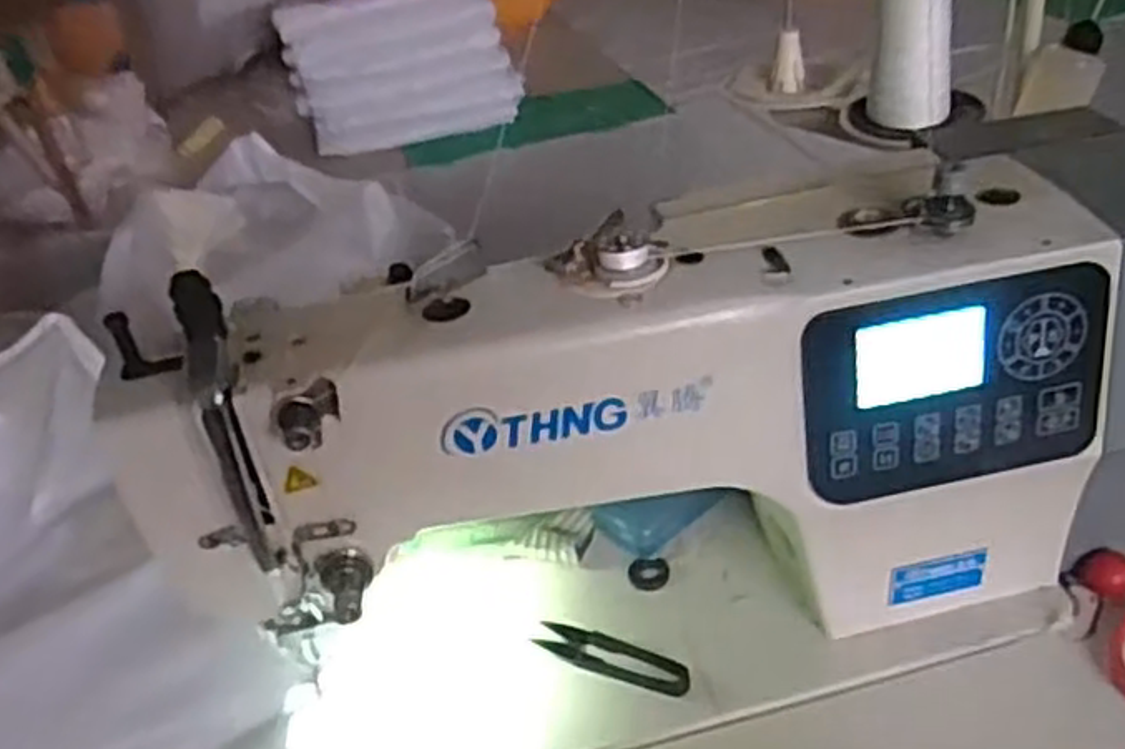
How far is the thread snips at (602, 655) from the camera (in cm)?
60.7
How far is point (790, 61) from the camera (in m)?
0.979
